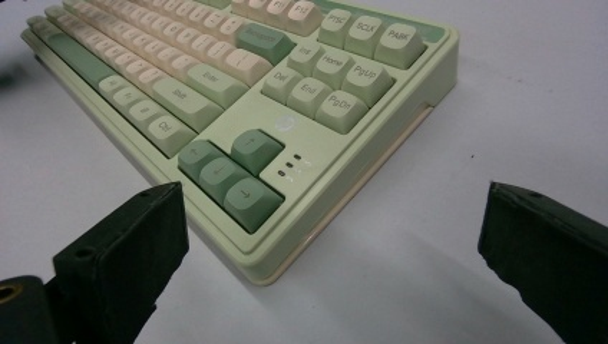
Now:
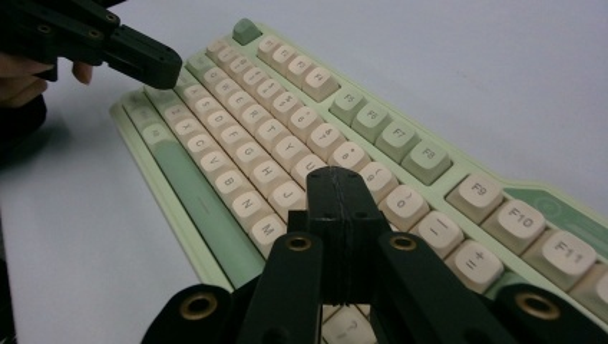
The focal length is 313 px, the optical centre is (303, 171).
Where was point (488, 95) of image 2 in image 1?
out of view
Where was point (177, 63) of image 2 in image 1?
out of view
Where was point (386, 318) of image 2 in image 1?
on the gripper
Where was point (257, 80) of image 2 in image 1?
out of view
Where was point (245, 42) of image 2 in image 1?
out of view
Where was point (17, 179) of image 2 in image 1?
out of view
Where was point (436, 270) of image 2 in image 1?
on the gripper
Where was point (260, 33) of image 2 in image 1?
out of view
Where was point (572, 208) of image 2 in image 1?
out of view
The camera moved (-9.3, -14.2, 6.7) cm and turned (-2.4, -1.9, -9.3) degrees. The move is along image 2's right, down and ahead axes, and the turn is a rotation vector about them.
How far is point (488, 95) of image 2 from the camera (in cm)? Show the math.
In image 1: out of view, so can't triangulate
Depth ≈ 22.2 cm
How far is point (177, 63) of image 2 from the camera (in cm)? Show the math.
In image 1: out of view, so can't triangulate
Depth ≈ 19.3 cm
